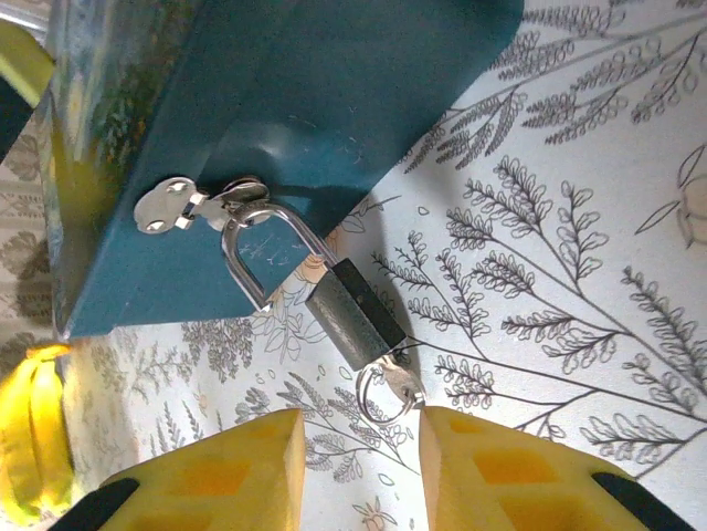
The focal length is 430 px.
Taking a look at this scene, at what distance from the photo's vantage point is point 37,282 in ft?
2.01

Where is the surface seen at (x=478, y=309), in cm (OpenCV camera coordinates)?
(3.3, 1.2, 11.7)

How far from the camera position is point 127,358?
0.33 m

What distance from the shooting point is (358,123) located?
11.5 cm

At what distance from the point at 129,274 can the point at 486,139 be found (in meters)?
0.11

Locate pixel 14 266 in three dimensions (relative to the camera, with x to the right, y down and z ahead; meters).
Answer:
(-0.479, 0.001, 0.597)

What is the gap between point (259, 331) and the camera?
0.643 feet

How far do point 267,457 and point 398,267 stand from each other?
0.261 ft

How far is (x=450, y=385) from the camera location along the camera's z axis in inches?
4.85

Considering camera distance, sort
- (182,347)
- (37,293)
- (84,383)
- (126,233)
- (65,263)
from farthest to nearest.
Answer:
(37,293)
(84,383)
(182,347)
(65,263)
(126,233)

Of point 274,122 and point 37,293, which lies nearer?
point 274,122

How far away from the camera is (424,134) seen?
0.431 ft

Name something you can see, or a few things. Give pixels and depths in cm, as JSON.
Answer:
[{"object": "padlock", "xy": [354, 315], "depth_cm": 12.4}, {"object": "key", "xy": [394, 388], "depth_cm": 13.7}]

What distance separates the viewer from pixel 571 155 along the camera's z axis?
100 millimetres

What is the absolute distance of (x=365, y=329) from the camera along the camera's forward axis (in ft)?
0.40

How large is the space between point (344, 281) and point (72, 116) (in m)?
0.11

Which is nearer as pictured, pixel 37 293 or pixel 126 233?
pixel 126 233
